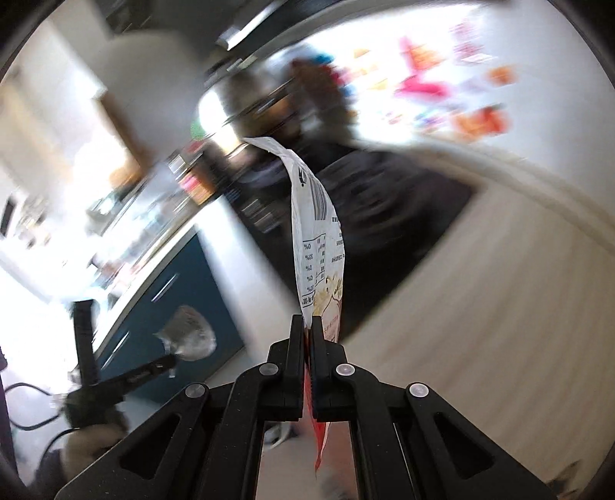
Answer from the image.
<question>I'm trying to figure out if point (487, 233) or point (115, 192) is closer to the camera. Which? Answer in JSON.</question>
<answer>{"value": "point (487, 233)"}</answer>
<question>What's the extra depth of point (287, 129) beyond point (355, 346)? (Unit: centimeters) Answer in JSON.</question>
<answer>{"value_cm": 26.2}</answer>
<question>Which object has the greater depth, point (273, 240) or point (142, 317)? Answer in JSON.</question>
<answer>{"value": "point (142, 317)"}</answer>
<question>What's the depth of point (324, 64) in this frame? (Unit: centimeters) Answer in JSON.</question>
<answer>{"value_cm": 49.1}</answer>
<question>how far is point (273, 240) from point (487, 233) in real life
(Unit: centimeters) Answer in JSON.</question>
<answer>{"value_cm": 43.2}</answer>
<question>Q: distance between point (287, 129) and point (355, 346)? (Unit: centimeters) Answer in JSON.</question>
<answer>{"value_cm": 55.7}</answer>
